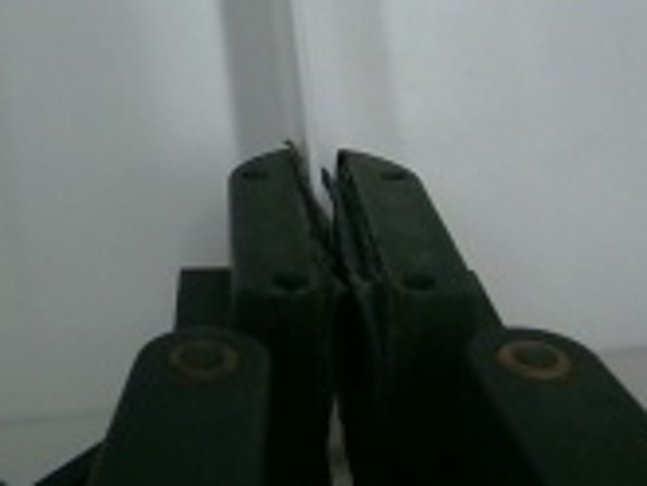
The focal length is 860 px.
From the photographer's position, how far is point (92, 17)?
0.604ft

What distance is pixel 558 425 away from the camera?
66 mm

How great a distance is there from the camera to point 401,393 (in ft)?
0.263

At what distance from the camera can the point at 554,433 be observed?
65mm

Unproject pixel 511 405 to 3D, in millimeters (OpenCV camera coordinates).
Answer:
(14, 12, 68)

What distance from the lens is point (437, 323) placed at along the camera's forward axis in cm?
7.9

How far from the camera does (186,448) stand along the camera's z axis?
0.204ft

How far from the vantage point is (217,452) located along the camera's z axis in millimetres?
62

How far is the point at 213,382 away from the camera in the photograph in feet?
0.229

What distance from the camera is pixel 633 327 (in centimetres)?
19.4
